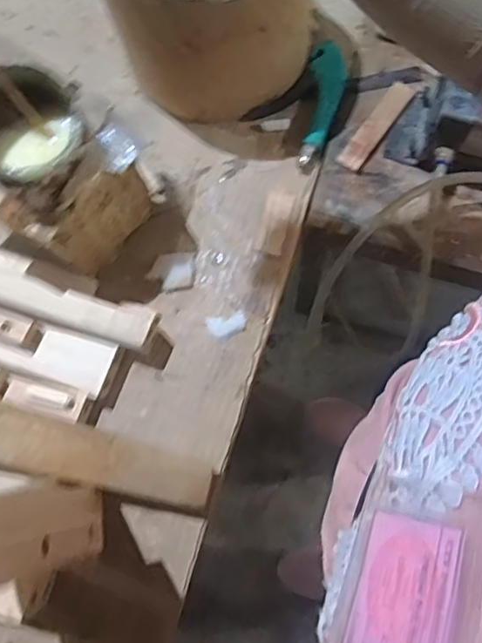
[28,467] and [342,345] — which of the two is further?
[342,345]

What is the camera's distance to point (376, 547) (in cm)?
25.7

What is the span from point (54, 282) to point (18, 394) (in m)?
0.10

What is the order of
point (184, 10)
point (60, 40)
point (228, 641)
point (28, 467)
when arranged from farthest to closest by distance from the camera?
point (228, 641), point (60, 40), point (28, 467), point (184, 10)

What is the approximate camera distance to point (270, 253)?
1.879ft

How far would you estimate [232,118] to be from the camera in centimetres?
60.6

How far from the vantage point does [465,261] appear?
56.7 centimetres

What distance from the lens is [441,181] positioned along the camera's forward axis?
536 mm

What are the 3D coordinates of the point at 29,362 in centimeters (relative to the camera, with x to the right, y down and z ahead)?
(-18.6, 3.2, 53.9)

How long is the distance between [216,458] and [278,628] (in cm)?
93.0

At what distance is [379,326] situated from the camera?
1405 millimetres

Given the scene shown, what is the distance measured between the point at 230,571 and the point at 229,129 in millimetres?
1006

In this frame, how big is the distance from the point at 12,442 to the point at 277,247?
0.932 ft

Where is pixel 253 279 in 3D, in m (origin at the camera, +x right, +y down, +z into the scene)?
(0.013, -0.044, 0.571)

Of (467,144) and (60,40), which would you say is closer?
(467,144)

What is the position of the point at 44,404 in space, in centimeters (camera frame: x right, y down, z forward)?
(-16.8, 6.7, 53.2)

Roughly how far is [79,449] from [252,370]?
0.16 meters

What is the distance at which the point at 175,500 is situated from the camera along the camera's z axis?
501 millimetres

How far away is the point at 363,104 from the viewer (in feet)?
2.03

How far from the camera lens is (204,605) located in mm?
1270

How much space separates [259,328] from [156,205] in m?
0.17

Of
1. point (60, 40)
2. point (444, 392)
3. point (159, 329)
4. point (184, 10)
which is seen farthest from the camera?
point (60, 40)

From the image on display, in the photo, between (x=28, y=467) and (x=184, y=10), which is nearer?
(x=184, y=10)
